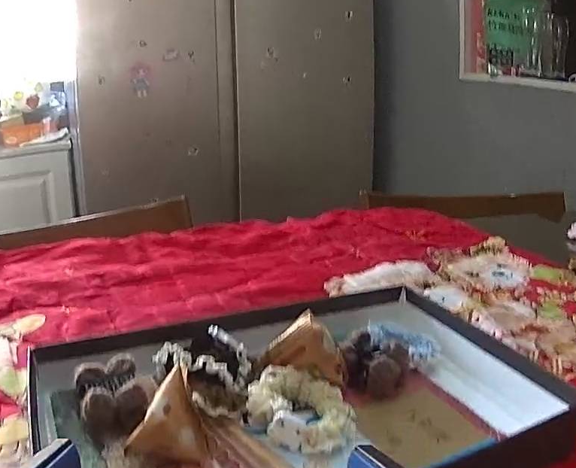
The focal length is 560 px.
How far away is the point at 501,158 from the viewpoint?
4.563 ft

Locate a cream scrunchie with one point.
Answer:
(301, 405)

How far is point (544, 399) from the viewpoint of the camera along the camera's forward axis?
1.124ft

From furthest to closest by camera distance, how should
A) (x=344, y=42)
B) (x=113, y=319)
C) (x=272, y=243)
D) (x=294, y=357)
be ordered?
(x=344, y=42) → (x=272, y=243) → (x=113, y=319) → (x=294, y=357)

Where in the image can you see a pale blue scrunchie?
[410, 341]

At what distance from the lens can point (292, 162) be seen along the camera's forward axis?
5.547ft

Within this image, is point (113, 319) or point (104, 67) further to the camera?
point (104, 67)

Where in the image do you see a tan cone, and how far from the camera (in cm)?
[174,417], 29.1 cm

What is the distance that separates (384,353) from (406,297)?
11.5 centimetres

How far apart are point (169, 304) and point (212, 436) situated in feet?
0.734

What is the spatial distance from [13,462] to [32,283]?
0.307 meters

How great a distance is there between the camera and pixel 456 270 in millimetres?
641

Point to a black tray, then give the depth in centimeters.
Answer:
(512,364), 37.5 centimeters

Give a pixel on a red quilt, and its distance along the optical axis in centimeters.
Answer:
(151, 281), 59.0 centimeters

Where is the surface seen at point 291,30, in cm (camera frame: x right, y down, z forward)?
(2.2, -60.9, 160.0)

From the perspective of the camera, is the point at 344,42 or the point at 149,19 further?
the point at 344,42

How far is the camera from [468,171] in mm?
1508

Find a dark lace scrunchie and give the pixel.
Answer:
[207, 364]

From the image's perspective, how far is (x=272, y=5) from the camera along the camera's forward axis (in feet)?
5.112

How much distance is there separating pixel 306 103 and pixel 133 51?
53.4cm

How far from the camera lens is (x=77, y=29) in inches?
53.37

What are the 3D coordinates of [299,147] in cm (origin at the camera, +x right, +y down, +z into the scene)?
(3.8, -26.4, 169.0)

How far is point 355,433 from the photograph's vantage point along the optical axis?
13.11 inches
